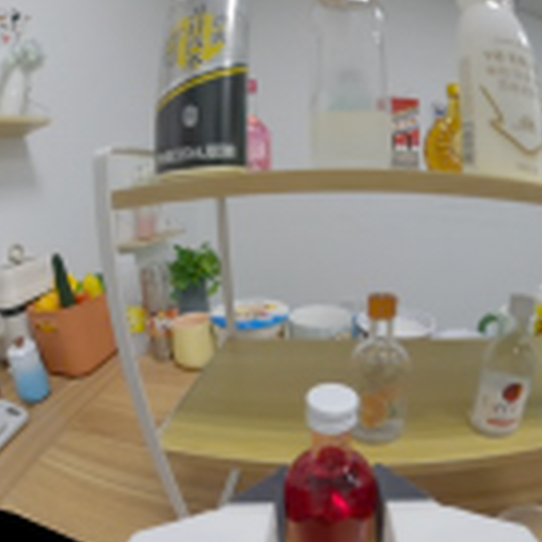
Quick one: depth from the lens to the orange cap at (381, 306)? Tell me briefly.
19.1 cm or so.
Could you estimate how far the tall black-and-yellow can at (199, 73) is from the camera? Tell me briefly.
Roughly 16.2 cm.
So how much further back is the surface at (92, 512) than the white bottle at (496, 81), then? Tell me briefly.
Estimated 15.5 cm.
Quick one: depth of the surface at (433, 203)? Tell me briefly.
That's 180.0 cm.
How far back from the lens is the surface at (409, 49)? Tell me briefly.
It's 162.7 cm away.
